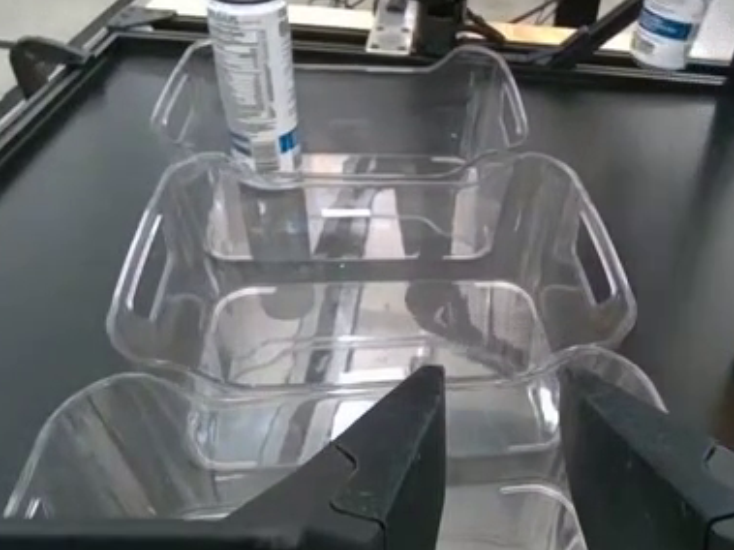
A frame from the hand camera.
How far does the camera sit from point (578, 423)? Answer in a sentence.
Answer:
Point (578, 423) is at a depth of 90 mm.
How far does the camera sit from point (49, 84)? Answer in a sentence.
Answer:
Point (49, 84) is at a depth of 679 mm.
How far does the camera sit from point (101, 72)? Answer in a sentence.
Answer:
Point (101, 72) is at a depth of 726 mm.
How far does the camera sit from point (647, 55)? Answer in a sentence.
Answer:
Point (647, 55) is at a depth of 562 mm.
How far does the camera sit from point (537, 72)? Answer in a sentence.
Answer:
Point (537, 72) is at a depth of 716 mm.
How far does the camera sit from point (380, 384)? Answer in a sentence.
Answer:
Point (380, 384) is at a depth of 396 mm.
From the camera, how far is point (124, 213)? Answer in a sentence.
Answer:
The distance between the lens and point (124, 213) is 539 mm.
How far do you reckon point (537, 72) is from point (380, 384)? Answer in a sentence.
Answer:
Point (537, 72) and point (380, 384) sit about 482 mm from each other.
